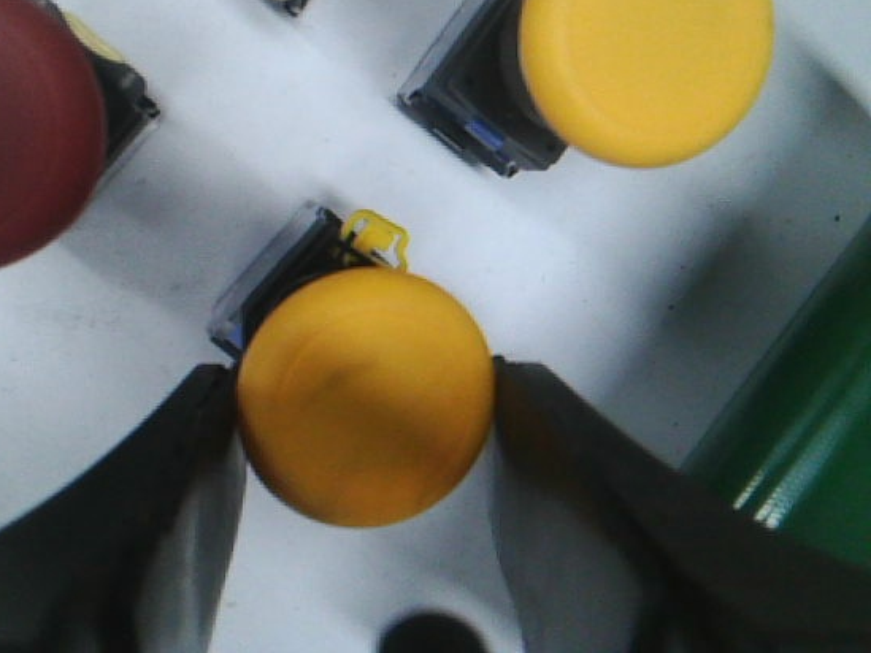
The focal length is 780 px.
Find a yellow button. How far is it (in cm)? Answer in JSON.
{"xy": [646, 22], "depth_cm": 11.0}
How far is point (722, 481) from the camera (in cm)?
13.4
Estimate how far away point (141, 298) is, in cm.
17.5
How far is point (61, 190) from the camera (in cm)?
9.9
